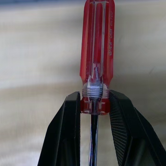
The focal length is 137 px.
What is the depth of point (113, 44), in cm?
10.0
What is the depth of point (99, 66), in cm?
9.6
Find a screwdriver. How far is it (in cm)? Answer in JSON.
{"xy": [96, 51], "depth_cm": 9.7}
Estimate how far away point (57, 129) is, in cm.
6.5
